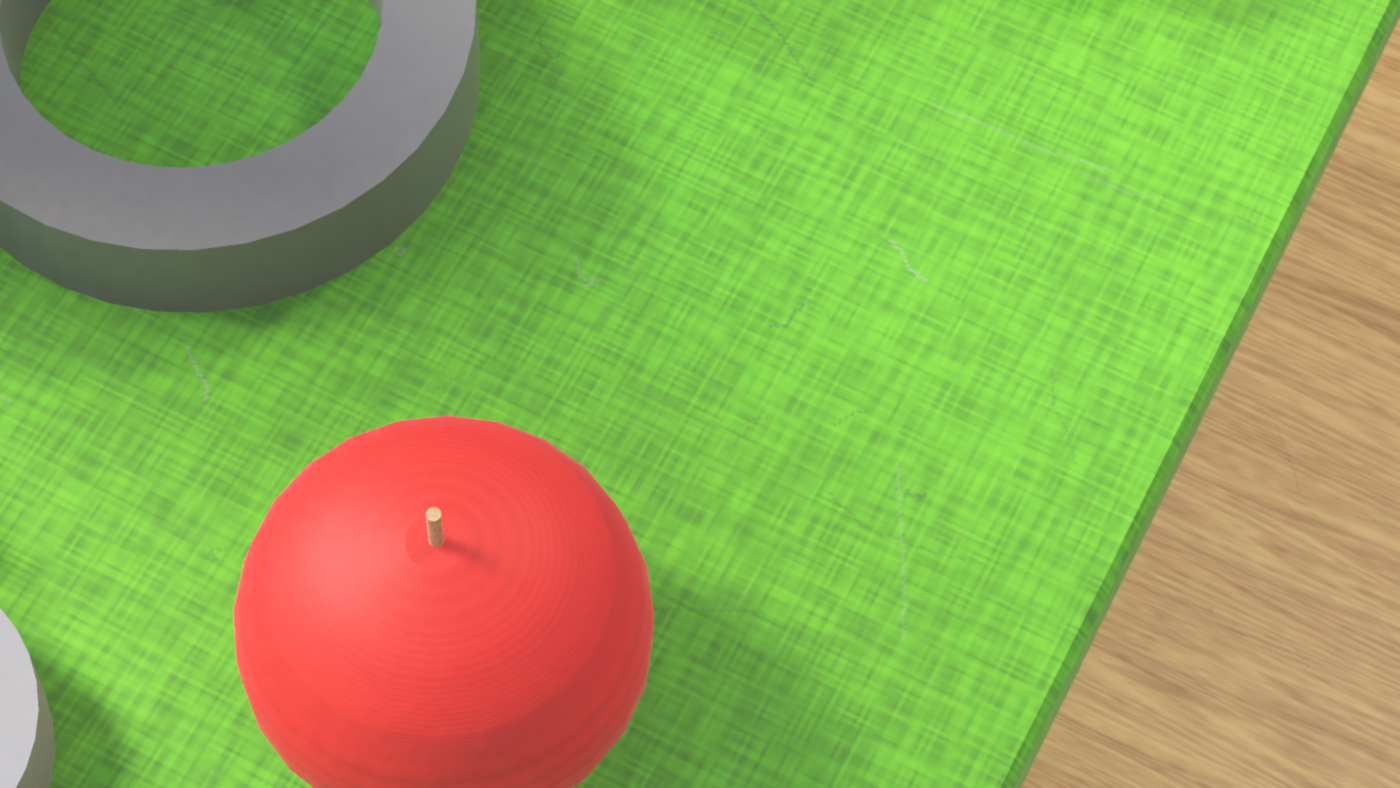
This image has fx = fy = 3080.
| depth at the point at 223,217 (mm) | 591 |
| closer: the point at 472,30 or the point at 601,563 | point at 601,563 |
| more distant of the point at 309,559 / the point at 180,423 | point at 180,423 |
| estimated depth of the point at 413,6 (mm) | 616 |
